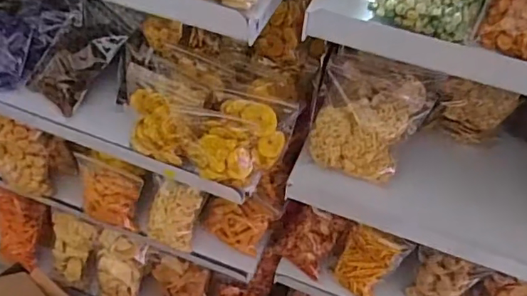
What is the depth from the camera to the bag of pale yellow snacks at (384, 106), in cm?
71.9
